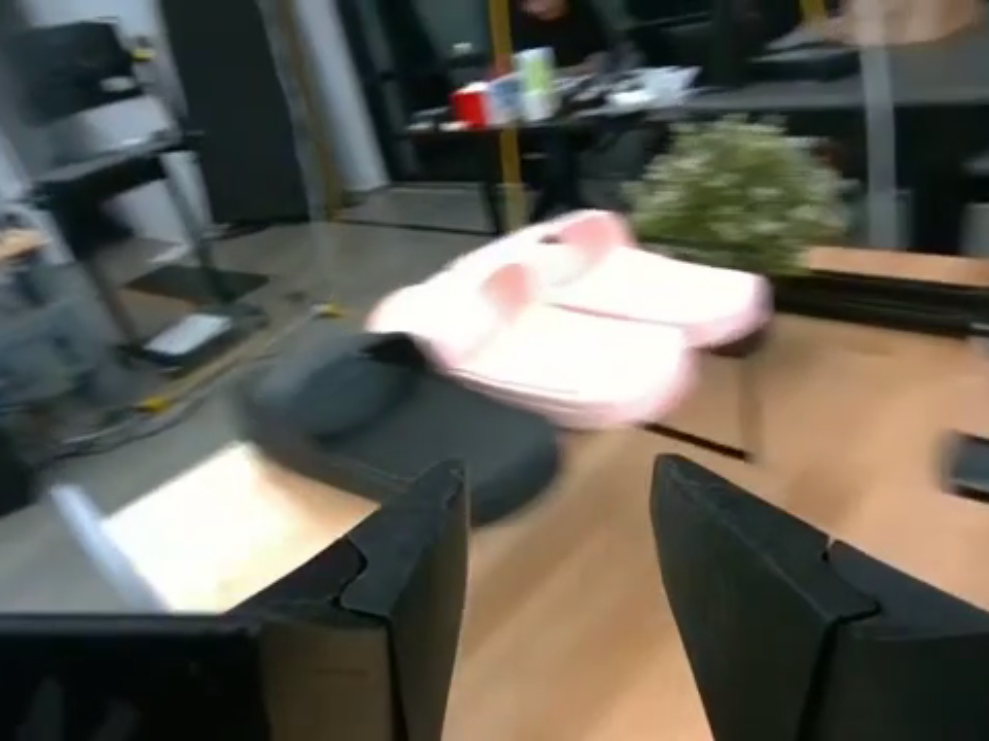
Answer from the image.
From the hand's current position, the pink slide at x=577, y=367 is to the right.
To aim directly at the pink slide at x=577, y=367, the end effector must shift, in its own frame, down.
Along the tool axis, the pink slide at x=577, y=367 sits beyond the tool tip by 9.8 inches.
